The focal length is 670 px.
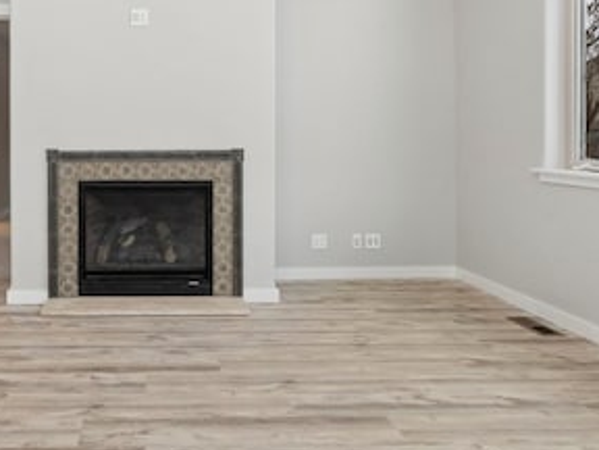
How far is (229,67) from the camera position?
182 inches

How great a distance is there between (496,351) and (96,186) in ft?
8.59

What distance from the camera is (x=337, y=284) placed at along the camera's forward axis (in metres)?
5.48

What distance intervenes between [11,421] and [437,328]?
2633 millimetres

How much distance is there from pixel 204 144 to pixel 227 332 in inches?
52.1

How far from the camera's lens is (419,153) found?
571cm

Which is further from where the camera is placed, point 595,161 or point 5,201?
point 5,201

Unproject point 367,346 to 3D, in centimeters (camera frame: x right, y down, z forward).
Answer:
(34, 65, 397)

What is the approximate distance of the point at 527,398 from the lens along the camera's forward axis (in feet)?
11.0

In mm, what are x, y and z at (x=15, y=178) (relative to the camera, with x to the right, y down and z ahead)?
(-1953, -308, 4396)

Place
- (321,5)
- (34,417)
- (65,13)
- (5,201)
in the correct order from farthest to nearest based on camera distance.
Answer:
(5,201) > (321,5) > (65,13) > (34,417)

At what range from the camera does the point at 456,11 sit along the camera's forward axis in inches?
221

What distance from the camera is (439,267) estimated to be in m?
5.87

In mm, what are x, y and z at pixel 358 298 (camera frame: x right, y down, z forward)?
(382, 502, 5057)

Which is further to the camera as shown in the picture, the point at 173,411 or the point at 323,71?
the point at 323,71

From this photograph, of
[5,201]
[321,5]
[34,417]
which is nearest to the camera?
[34,417]

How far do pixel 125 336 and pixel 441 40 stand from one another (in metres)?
3.46

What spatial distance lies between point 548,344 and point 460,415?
129cm

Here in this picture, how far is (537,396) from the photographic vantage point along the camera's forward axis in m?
3.39

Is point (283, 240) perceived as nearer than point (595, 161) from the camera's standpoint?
No

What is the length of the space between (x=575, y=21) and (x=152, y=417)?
3513mm

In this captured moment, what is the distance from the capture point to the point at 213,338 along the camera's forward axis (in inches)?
157

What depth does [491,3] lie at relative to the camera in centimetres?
513
